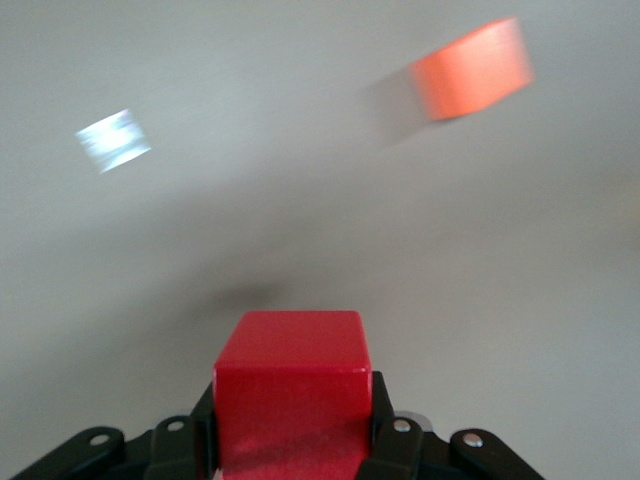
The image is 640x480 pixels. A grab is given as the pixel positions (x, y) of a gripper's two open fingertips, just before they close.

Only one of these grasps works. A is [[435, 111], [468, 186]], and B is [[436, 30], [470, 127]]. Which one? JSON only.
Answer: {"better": "B", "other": "finger_hits_object"}

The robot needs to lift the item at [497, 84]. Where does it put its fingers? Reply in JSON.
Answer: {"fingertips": [[443, 33], [480, 115]]}

